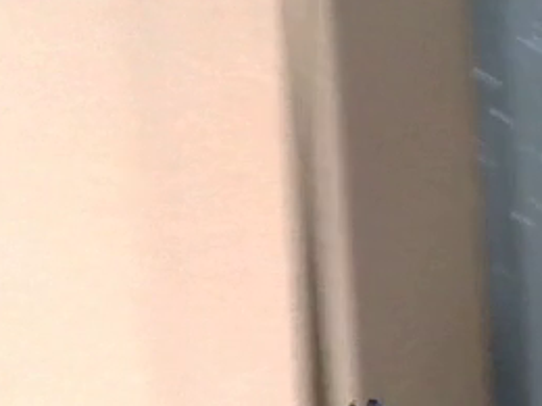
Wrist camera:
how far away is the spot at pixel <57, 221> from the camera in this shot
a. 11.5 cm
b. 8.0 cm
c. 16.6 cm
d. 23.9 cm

d.

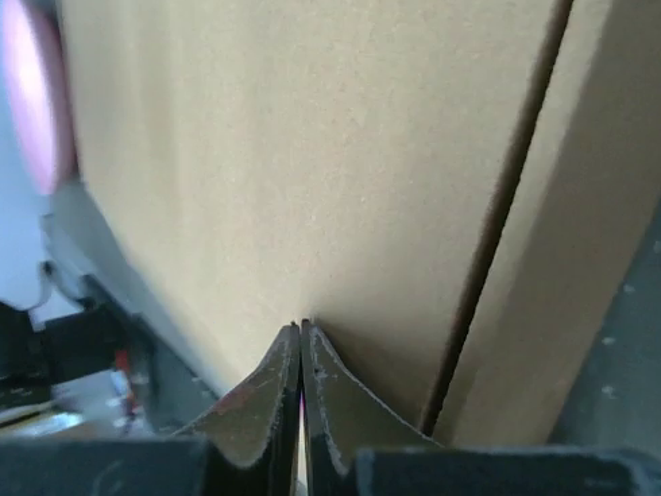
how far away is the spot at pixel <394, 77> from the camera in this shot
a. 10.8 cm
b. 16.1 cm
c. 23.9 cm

a.

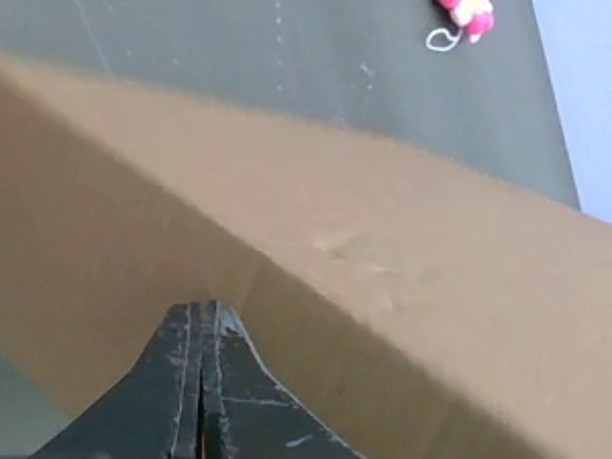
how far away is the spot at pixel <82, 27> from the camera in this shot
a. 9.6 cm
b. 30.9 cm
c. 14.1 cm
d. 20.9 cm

b.

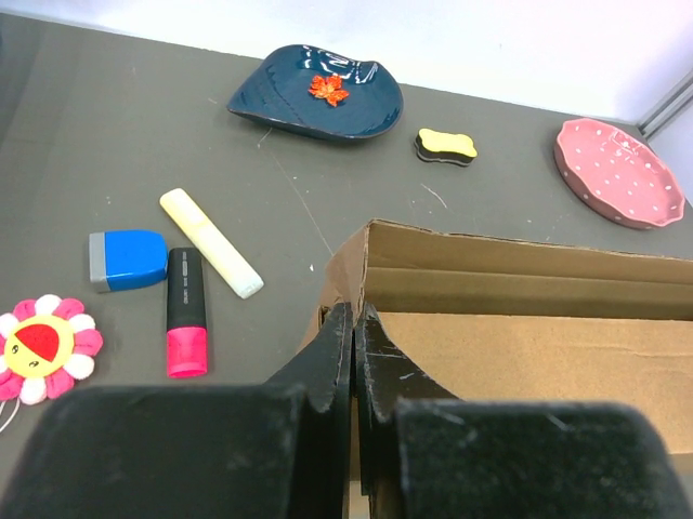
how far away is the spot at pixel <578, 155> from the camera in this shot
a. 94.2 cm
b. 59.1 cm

b.

